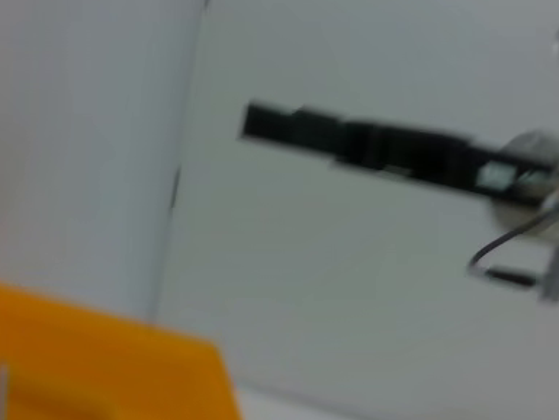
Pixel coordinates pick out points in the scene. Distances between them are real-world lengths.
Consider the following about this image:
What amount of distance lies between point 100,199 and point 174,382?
0.23 metres

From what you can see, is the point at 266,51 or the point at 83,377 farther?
the point at 266,51

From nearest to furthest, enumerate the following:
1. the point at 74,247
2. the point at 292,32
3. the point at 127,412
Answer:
the point at 127,412 → the point at 74,247 → the point at 292,32

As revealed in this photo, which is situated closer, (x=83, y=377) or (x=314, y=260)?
(x=83, y=377)

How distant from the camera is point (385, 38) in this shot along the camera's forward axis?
0.78 meters

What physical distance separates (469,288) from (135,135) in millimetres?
312

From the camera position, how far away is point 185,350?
0.54 metres

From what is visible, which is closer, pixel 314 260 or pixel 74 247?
pixel 74 247

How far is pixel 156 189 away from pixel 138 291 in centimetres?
9.7

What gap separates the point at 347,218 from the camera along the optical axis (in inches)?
31.42

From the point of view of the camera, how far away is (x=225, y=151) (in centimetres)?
82.8

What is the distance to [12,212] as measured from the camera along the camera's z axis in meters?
0.60

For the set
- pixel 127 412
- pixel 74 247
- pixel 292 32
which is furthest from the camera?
pixel 292 32

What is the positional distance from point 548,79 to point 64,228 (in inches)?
16.13

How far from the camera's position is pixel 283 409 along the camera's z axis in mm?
804

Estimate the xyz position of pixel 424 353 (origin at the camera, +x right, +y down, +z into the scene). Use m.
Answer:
(0.124, 0.124, 0.784)

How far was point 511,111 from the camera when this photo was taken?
2.482 ft

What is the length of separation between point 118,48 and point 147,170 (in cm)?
13.0

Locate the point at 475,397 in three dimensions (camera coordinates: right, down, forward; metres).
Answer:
(0.164, 0.158, 0.774)

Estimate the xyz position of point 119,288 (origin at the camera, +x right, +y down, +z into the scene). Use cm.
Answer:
(-14.2, 7.0, 78.3)

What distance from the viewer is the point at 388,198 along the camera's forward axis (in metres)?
0.79

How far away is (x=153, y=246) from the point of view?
82.6 cm

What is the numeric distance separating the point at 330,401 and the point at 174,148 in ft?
0.89
